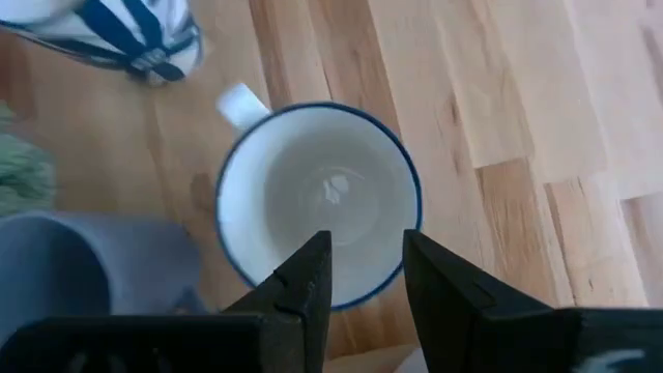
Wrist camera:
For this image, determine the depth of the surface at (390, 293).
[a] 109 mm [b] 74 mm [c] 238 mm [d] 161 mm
c
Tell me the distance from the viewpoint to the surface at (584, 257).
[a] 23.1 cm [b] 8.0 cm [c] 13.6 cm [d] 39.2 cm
a
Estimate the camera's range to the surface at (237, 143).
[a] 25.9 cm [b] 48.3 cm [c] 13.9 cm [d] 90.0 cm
c
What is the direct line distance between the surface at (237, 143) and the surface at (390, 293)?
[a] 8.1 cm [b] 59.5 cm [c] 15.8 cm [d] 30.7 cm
c
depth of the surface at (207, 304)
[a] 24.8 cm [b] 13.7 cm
a
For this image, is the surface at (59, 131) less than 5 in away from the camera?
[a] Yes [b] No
b
